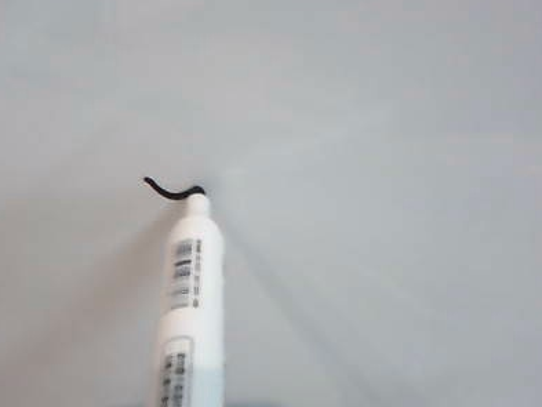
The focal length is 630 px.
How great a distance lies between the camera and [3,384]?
0.272 meters

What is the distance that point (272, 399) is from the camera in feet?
0.754

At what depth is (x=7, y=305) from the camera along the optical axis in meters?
0.258

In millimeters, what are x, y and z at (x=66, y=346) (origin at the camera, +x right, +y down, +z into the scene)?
(-86, 60, 257)

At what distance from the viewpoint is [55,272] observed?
24.6 cm

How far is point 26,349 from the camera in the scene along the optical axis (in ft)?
0.861

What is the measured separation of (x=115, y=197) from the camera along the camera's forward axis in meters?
0.229

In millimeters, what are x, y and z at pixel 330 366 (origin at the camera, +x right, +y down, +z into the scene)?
(21, 57, 219)

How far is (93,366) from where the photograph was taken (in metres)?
0.257

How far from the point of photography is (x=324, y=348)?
0.715 ft

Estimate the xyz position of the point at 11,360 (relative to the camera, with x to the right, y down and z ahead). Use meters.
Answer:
(-0.113, 0.069, 0.266)

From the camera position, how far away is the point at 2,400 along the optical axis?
276 mm
